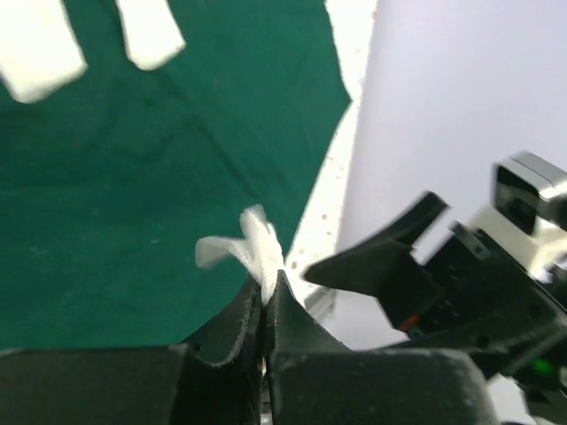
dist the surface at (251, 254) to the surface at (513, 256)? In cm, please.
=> 19.1cm
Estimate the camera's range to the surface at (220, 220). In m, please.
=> 0.379m
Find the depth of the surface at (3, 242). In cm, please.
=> 19.5cm
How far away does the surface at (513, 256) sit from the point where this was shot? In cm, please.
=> 23.0cm
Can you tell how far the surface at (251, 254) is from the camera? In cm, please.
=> 13.5cm
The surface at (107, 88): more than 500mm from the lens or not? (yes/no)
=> no
